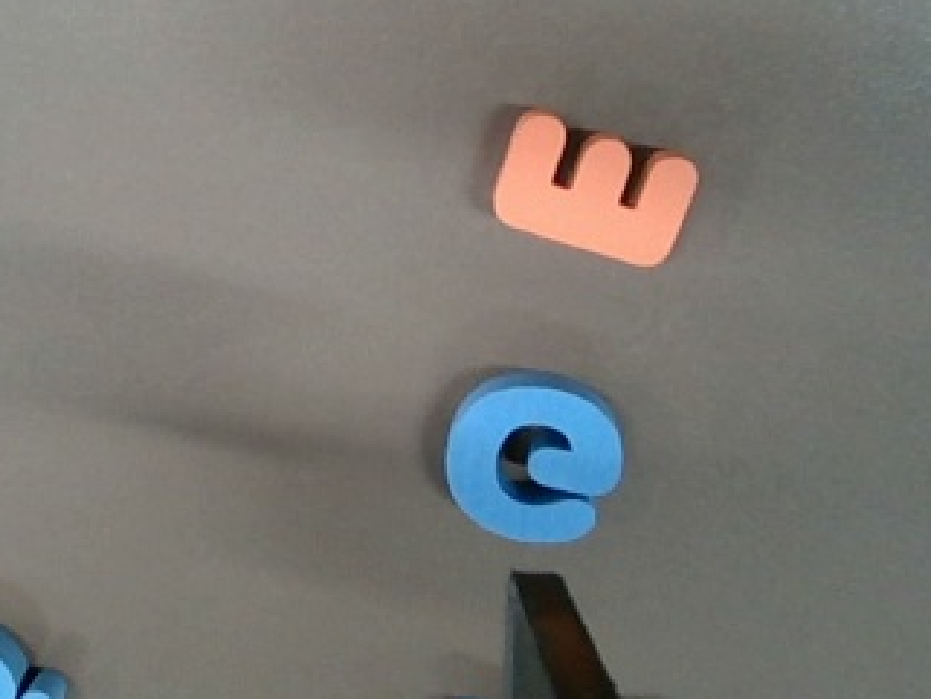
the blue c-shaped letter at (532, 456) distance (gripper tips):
6.9 cm
